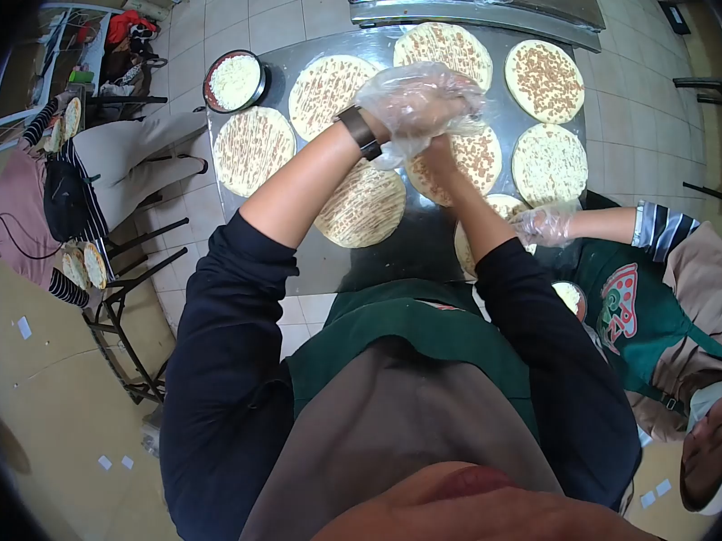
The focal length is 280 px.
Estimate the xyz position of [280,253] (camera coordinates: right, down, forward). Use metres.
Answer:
(-0.084, -0.018, 0.281)

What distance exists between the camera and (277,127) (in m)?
0.503

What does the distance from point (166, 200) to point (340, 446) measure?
1.847 meters

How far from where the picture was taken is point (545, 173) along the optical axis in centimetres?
46.3

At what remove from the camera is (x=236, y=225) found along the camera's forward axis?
0.253 meters

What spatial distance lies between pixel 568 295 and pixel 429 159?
42.9cm

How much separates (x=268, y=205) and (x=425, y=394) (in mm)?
203

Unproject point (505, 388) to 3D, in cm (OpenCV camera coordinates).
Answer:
(11.4, 9.5, 18.4)

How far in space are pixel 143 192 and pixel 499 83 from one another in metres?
1.129

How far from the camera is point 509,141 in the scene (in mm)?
479

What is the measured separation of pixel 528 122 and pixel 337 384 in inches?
24.13

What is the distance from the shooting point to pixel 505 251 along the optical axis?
0.366 m

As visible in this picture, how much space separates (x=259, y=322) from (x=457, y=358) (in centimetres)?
17.4

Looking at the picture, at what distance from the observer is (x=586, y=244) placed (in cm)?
52.5

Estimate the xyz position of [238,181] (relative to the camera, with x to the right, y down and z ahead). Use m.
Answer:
(-0.274, -0.195, 0.551)

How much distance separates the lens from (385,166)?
519 millimetres

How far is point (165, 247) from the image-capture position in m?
1.534

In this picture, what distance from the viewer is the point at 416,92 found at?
0.198m
